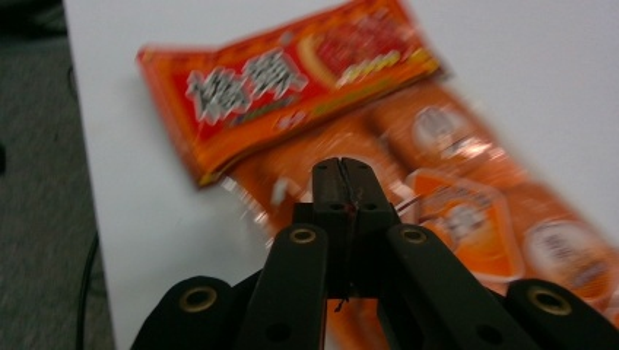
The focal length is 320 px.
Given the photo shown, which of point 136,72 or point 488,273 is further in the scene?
point 136,72

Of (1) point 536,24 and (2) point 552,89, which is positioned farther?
(1) point 536,24

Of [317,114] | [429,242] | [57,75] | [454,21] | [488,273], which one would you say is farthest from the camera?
[57,75]

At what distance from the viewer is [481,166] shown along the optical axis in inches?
6.59

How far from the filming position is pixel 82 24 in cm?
21.3

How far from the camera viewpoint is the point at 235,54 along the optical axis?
0.652 ft

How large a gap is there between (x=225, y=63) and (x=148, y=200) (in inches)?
3.72

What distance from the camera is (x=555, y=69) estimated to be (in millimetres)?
252

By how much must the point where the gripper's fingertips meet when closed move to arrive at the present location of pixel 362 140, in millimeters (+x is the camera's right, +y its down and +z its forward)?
(18, -26, 53)

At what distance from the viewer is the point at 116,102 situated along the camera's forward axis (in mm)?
183

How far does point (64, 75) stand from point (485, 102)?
1305mm

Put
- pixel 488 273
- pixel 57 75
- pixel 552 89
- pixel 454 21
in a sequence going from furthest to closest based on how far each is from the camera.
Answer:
1. pixel 57 75
2. pixel 454 21
3. pixel 552 89
4. pixel 488 273

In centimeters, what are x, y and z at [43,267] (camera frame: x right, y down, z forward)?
(-66.1, 22.9, 78.0)

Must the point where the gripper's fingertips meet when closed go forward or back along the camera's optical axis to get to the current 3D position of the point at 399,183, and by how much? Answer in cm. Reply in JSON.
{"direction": "forward", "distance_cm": 3.8}

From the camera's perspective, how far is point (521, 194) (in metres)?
0.163

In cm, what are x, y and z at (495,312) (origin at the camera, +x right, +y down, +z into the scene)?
(2.8, 2.1, 4.7)

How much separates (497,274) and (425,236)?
84mm

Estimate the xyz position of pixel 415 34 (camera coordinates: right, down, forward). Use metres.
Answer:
(0.076, -0.102, 0.228)

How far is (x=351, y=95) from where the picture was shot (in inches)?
7.58

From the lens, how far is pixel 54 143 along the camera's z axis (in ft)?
3.072

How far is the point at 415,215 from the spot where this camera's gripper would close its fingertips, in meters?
0.048

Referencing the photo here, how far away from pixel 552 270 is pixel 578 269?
14mm

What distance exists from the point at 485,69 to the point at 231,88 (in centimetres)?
19.1

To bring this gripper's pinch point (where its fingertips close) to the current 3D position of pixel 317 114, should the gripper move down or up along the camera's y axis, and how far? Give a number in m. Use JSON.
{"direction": "up", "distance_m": 0.042}

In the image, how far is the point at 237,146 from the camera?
0.541ft

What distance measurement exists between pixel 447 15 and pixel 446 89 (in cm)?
11.9

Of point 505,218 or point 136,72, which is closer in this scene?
point 505,218
